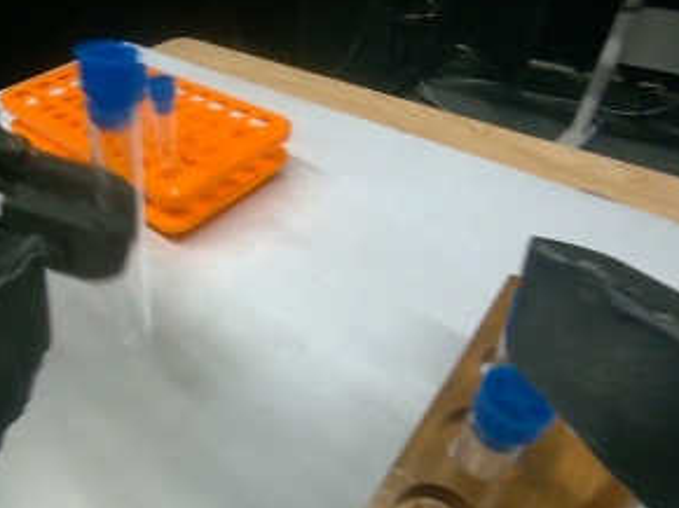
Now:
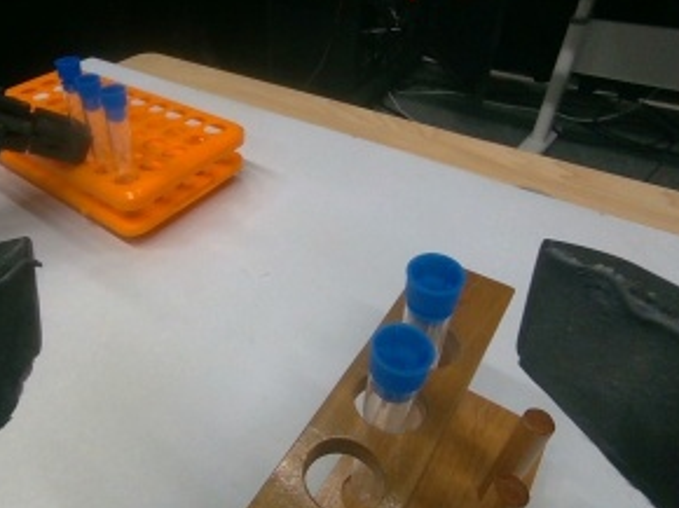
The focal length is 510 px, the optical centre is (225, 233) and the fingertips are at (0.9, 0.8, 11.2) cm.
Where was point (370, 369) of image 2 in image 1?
[473, 411]
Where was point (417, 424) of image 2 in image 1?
[518, 473]
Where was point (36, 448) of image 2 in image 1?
[76, 456]
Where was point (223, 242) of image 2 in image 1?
[268, 241]
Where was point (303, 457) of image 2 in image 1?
[390, 503]
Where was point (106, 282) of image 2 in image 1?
[148, 280]
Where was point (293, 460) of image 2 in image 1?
[380, 506]
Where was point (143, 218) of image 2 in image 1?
[187, 215]
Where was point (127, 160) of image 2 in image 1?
[171, 153]
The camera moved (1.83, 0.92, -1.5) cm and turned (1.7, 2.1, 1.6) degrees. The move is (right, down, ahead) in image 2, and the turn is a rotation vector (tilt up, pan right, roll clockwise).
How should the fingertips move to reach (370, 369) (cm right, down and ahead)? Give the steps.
Same point in image 1: (473, 411)
Lens distortion: small
Without the rotation = (473, 411) rotated by (-1.7, -2.1, -1.6) degrees = (458, 418)
Shift in x = 458 - 370 = 88 px
Pixels from centre = 458 - 225 = 233 px
Depth = (focal length * move right - pixels from centre * move ahead) / shift = (510 * 1.83 - 233 * (-1.5)) / 88 = (933.3 - (-349.5)) / 88 = 1282.8 / 88 = 14.6 cm
Right of the camera = (x - centre x) * depth / focal length = (370 - 225) * 14.6 / 510 = 4.2 cm
Down from the camera = (y - centre y) * depth / focal length = (369 - 233) * 14.6 / 510 = 3.9 cm
From the fingertips = (right, down, depth) - fingertips = (4.2, 3.9, 14.6) - (0.9, 0.8, 11.2) = (3.3, 3.1, 3.4) cm
Between the fingers? no
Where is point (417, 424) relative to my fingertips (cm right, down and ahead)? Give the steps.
Same point in image 1: (518, 473)
Lens distortion: small
Without the rotation = (518, 473) rotated by (-1.7, -2.1, -1.6) degrees = (504, 479)
Shift in x = 504 - 417 = 87 px
Pixels from centre = 504 - 225 = 279 px
Depth = (focal length * move right - pixels from centre * move ahead) / shift = (510 * 1.83 - 279 * (-1.5)) / 87 = (933.3 - (-418.5)) / 87 = 1351.8 / 87 = 15.5 cm
Right of the camera = (x - centre x) * depth / focal length = (417 - 225) * 15.5 / 510 = 5.8 cm
Down from the camera = (y - centre y) * depth / focal length = (424 - 233) * 15.5 / 510 = 5.8 cm
From the fingertips = (right, down, depth) - fingertips = (5.8, 5.8, 15.5) - (0.9, 0.8, 11.2) = (4.9, 5.0, 4.3) cm
Between the fingers? no
